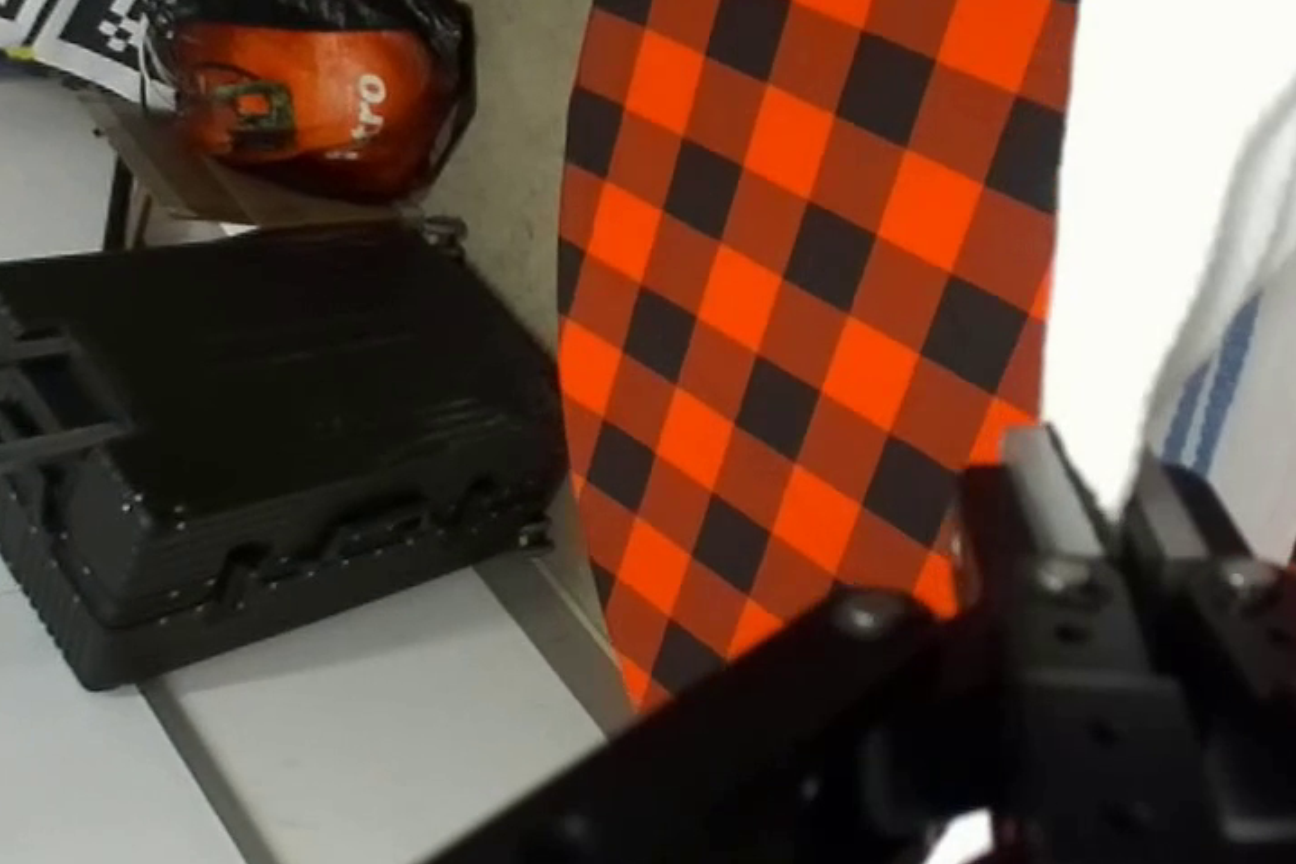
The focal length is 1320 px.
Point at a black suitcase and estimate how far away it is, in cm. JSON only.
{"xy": [251, 428], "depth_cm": 141.0}
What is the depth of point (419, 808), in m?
1.49
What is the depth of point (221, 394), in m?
1.42
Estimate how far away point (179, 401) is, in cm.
138.5
